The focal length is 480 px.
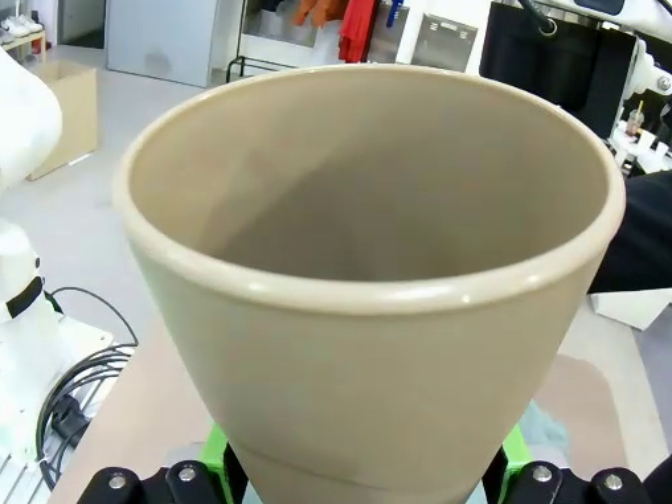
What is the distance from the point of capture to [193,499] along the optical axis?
8.6 centimetres

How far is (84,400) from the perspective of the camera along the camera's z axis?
545 millimetres

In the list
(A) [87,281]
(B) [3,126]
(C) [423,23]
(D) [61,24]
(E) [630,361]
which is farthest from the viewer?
(D) [61,24]

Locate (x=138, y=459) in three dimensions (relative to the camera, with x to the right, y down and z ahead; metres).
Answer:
(-0.186, 0.190, 0.391)

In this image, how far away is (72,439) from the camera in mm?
498

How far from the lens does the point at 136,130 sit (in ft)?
9.30

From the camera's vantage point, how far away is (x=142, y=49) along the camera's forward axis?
137.81 inches

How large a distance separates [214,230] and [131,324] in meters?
1.71

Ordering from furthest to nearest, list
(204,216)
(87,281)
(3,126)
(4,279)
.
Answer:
(87,281), (4,279), (3,126), (204,216)

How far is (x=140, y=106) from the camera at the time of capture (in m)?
3.15

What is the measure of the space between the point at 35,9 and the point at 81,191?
10.368 feet

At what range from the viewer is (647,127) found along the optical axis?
2505mm

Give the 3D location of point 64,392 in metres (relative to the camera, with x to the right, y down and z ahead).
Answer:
(-0.346, 0.174, 0.523)

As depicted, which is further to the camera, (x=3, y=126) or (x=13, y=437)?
(x=13, y=437)

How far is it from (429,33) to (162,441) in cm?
367.4

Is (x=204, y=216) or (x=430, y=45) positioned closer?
(x=204, y=216)

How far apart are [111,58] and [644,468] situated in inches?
179.42

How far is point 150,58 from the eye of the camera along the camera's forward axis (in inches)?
139.07

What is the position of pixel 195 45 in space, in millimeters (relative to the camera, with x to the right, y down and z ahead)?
(-1105, -1602, 3394)

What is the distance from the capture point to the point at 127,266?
73.35 inches

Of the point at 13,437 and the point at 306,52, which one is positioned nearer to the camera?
the point at 13,437

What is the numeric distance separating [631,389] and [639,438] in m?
0.29

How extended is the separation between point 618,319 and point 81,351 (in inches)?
96.20
